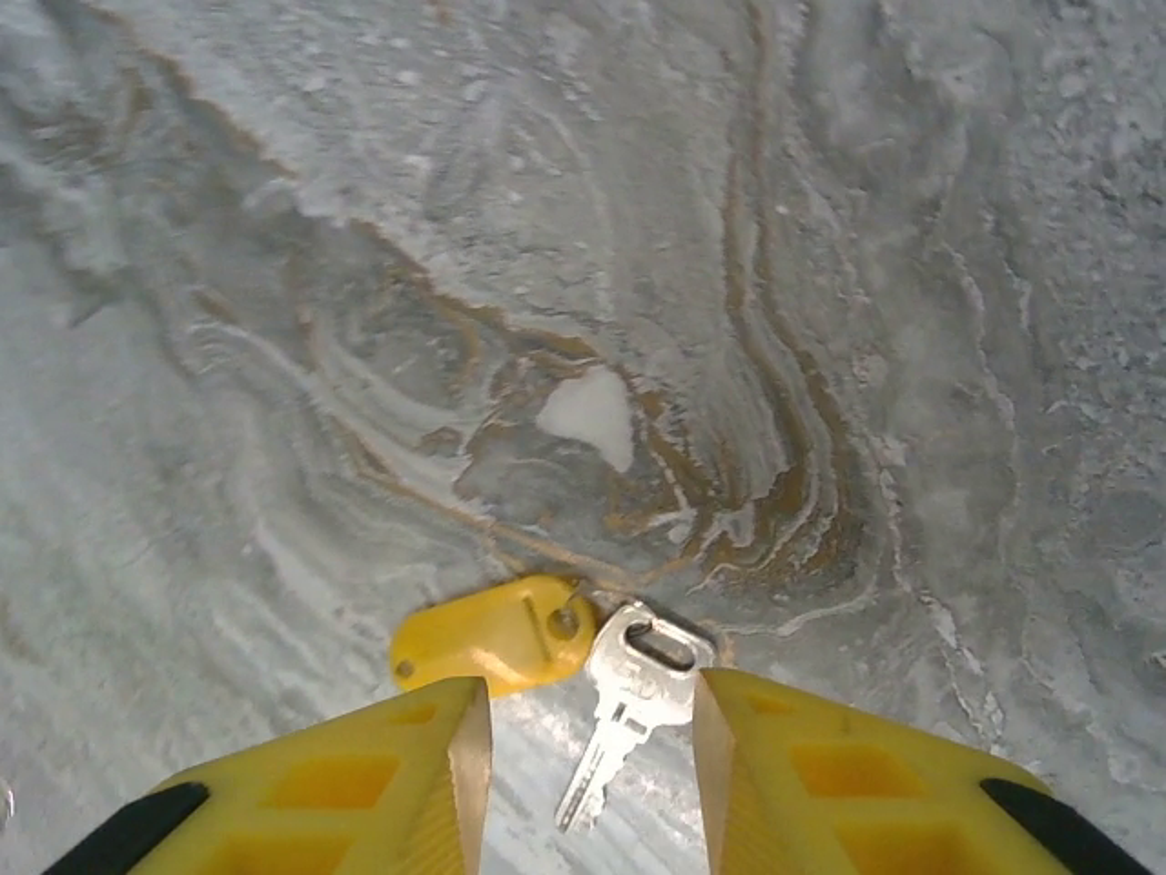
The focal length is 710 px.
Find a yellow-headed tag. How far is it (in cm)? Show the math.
Pixel: (520, 633)
Endpoints: (479, 593), (506, 693)
Apparent span = sqrt((506 - 479)^2 + (693 - 593)^2) = 104 px
True span: about 2.1 cm
Distance = focal length * true span / apparent span = 710 * 2.1 / 104 = 14.3 cm
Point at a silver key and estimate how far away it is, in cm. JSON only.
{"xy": [645, 693], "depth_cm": 14.4}
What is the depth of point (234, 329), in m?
0.164
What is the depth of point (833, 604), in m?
0.135
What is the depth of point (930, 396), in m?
0.129
